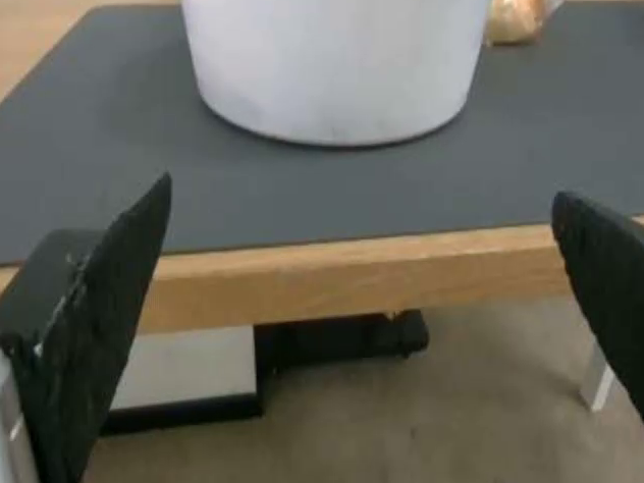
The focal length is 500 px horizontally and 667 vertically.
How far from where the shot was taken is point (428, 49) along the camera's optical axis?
0.925ft

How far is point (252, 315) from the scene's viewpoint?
0.236 meters

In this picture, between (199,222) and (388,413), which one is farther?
(388,413)

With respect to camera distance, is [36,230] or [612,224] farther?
[36,230]

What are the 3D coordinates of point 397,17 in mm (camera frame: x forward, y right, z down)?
(263, 41, -91)

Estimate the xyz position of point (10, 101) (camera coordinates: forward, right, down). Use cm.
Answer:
(34.4, -22.0, -7.4)

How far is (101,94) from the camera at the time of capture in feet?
1.186

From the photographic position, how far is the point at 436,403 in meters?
1.215

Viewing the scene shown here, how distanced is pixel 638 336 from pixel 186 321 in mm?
182

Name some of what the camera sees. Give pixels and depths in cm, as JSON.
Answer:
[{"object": "bowl", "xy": [337, 10], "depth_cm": 25.6}]

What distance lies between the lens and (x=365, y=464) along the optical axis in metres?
1.101

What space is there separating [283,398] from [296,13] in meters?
1.035

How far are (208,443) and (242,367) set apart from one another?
147 mm

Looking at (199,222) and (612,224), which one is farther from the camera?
(199,222)

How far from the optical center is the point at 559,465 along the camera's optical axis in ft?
3.640

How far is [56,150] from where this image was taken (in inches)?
11.68

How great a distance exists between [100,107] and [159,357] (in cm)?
83.9

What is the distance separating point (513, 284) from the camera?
0.257m
